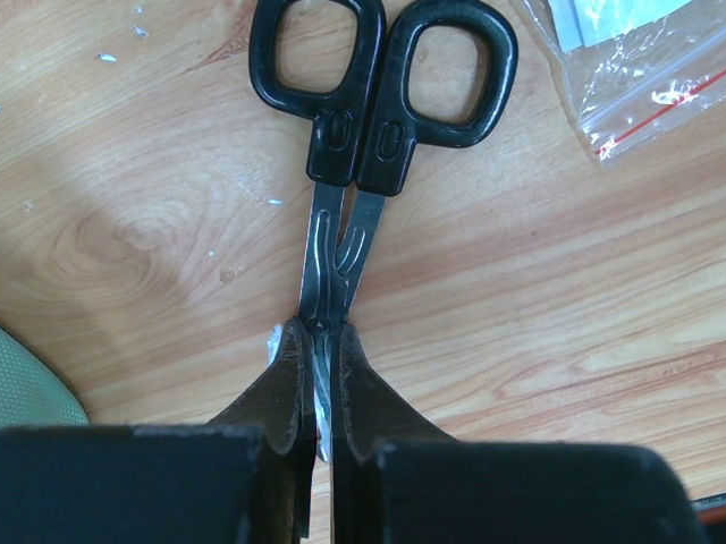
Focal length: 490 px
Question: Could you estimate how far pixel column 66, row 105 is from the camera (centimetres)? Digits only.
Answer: 12.1

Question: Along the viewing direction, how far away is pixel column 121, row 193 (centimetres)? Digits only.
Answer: 13.1

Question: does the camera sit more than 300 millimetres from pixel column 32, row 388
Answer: no

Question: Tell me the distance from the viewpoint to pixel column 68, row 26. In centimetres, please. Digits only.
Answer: 11.4

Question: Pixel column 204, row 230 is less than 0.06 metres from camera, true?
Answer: no

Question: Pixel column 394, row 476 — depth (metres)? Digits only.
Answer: 0.033

